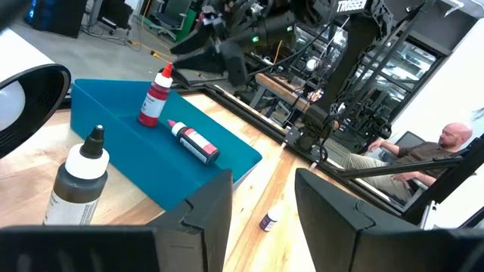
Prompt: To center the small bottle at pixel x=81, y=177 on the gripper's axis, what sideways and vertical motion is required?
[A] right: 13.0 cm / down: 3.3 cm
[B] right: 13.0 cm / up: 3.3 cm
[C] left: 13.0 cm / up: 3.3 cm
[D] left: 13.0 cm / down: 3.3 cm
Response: [D] left: 13.0 cm / down: 3.3 cm

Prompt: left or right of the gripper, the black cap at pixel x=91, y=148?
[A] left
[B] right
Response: [A] left

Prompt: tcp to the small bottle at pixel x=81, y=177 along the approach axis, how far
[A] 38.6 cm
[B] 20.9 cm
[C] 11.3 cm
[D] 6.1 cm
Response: [D] 6.1 cm

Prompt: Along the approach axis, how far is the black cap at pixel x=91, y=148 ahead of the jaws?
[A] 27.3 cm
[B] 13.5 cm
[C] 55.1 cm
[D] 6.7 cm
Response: [D] 6.7 cm

